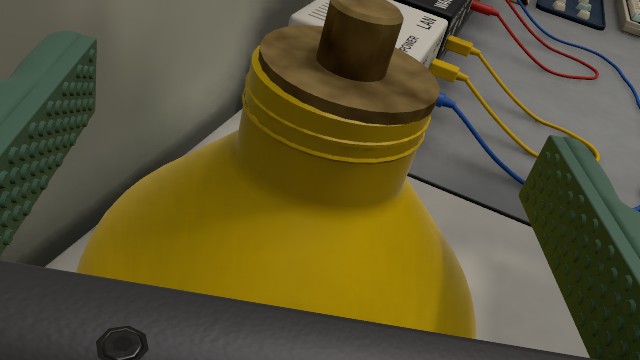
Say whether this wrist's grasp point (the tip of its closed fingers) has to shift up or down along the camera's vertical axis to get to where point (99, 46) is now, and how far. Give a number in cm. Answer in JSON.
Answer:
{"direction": "up", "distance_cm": 5.5}

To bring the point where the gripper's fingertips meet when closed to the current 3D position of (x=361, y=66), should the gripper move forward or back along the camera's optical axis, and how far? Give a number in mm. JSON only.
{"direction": "back", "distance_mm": 25}

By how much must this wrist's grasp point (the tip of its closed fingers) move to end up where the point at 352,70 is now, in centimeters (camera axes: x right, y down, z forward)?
(0.6, -0.9, -2.4)

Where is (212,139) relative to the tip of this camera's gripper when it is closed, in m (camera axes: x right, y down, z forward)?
(-0.083, -0.016, 0.310)

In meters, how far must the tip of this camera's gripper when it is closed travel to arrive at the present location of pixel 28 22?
0.177

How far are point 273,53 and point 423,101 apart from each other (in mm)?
34

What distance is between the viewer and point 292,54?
0.132m

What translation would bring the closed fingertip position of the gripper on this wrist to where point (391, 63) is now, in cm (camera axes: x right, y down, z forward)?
(1.5, -1.3, -1.1)

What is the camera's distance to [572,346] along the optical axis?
1.215 feet

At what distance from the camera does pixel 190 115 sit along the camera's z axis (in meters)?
0.454

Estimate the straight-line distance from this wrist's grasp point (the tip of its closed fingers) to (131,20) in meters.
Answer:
0.222

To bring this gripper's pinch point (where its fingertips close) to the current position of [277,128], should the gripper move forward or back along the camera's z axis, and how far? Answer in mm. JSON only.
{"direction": "back", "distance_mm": 26}

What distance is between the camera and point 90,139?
34.3cm

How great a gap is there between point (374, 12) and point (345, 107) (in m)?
0.022

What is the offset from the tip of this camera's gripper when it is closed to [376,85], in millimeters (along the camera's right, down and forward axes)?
(11, -6, -22)

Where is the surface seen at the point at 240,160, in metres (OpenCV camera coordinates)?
(-0.018, -0.004, 0.139)

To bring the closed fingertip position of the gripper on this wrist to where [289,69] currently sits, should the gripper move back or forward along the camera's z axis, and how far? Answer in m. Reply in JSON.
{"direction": "back", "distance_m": 0.026}

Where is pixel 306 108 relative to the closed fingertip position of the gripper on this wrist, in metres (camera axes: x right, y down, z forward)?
(-0.004, 0.000, -0.032)

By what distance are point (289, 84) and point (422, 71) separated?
0.121 ft

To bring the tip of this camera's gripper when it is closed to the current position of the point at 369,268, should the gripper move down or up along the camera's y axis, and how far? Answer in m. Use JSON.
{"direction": "down", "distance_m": 0.034}
